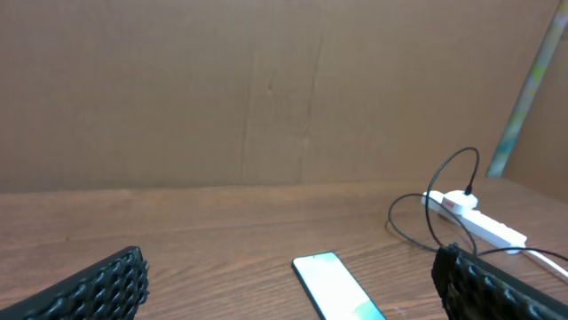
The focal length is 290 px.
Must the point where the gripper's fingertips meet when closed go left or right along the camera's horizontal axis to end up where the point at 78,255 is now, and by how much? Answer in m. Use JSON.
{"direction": "left", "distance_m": 0.286}

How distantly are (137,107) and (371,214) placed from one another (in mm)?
518

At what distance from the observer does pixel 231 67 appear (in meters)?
0.575

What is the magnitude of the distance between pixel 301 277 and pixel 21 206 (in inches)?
19.13

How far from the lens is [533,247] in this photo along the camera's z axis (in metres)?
0.562

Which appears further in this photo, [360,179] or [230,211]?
[360,179]

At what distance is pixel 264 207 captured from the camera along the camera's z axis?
58.6 centimetres

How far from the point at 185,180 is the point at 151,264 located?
0.831ft

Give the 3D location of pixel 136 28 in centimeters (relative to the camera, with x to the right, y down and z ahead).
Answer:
(-26.2, -23.3, 50.4)

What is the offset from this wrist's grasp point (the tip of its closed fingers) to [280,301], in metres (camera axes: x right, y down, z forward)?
(-0.005, 0.146, 0.272)

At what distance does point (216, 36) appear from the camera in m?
0.547

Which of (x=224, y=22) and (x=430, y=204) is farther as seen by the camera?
(x=430, y=204)

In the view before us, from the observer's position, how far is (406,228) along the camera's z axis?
1.880ft

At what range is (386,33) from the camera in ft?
2.137

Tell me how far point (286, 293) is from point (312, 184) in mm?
364

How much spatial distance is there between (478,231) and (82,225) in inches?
28.51

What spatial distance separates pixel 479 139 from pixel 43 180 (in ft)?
3.626

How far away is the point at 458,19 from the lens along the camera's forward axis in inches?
27.42

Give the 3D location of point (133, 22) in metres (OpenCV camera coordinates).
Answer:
(-0.264, -0.241, 0.500)

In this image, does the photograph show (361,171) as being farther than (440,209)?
Yes

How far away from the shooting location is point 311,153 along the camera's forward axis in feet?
2.306

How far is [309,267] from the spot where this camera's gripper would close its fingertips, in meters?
0.351

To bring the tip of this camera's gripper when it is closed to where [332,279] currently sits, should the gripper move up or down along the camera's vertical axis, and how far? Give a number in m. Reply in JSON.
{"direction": "down", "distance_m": 0.134}

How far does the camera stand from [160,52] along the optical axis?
52.9 centimetres

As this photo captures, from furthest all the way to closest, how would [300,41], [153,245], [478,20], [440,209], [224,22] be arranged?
[478,20] > [440,209] > [300,41] > [224,22] > [153,245]

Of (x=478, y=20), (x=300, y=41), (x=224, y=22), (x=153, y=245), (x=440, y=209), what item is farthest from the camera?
(x=478, y=20)

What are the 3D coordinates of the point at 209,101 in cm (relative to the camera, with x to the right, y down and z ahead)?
(-15.4, -11.9, 58.7)
